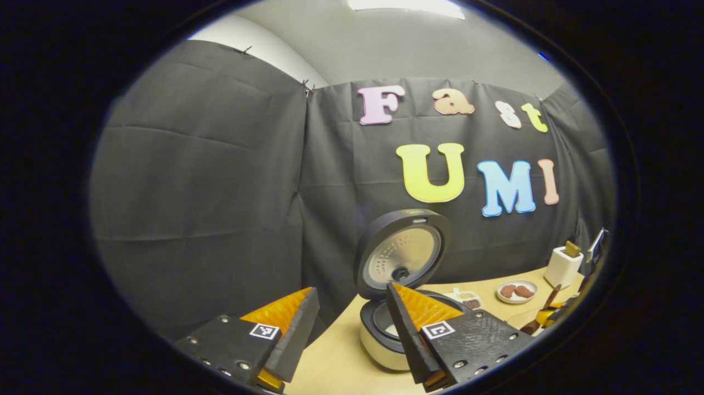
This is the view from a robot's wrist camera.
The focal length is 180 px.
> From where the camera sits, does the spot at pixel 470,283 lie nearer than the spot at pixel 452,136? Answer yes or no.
Yes.
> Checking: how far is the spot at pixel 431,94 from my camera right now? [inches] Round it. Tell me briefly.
Looks like 34 inches.
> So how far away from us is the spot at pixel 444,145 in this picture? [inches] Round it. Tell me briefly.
Looks like 31 inches.
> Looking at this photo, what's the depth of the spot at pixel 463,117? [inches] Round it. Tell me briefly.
31 inches from the camera.
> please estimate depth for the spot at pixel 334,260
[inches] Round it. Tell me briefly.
I'd say 36 inches.
